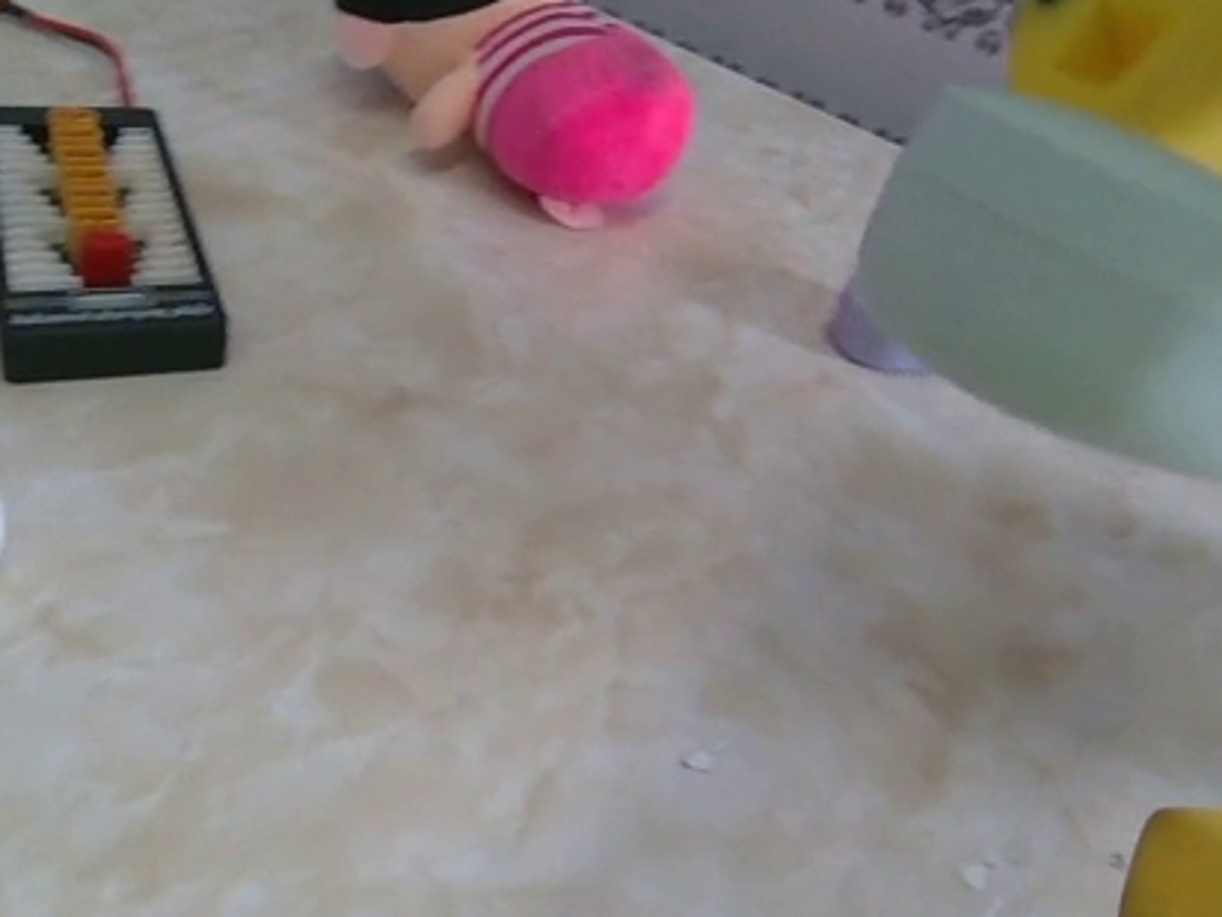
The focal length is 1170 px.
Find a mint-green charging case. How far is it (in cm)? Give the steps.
Location: (1090, 280)
Edge pixels: (1058, 431), (1192, 163)
Span in pixels = sqrt((1192 - 1058)^2 + (431 - 163)^2) = 300 px
Real span: about 2.7 cm
Distance = focal length * real span / span in pixels = 1170 * 2.7 / 300 = 10.5 cm
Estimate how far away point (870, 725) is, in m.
0.319
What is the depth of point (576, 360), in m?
0.420
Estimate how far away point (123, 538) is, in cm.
31.3
